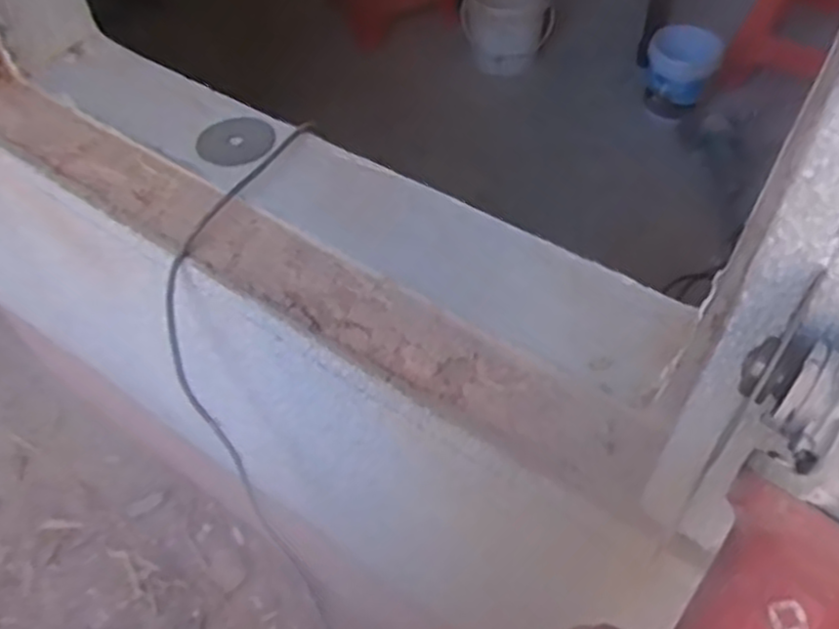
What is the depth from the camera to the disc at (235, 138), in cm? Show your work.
Edge pixels: (195, 147), (276, 136)
Actual span across the line of sight ~ 9.5 cm
Apparent span = sqrt((276 - 195)**2 + (147 - 136)**2) = 82 px
Focal length ~ 750 px
Depth = focal length * actual span / apparent span = 750 * 9.5 / 82 = 86.9 cm
